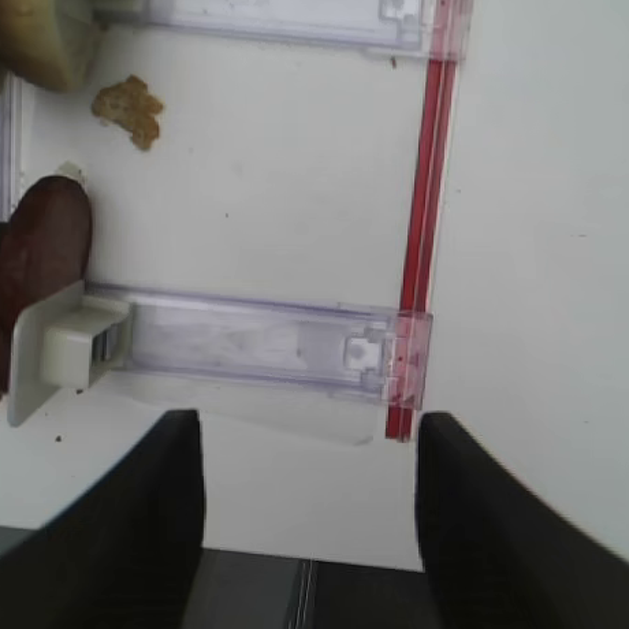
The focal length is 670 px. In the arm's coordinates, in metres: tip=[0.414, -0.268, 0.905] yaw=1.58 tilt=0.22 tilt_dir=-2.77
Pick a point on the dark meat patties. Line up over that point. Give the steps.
Dark meat patties: at (2, 294)
Going straight down, the gripper lands at: (337, 300)
Error right in the image ≈ -0.102 m
Error up in the image ≈ 0.012 m
Image right, in the arm's axes = (cos(yaw), sin(yaw)) = (cos(1.58), sin(1.58)) = (-0.009, 1.000)
Image up, in the arm's axes = (-sin(yaw), cos(yaw)) = (-1.000, -0.009)
Move = error right · image right + error up · image up = -0.102 · (-0.009, 1.000) + 0.012 · (-1.000, -0.009) = (-0.011, -0.102) m
Goal = tip + move = (0.414, -0.268) + (-0.011, -0.102) = (0.403, -0.370) m
Length of the move = √((-0.011)² + (-0.102)²) = 0.103 m
Lined up before the move (within 0.02 m)? 0.103 ≥ 0.02, so no
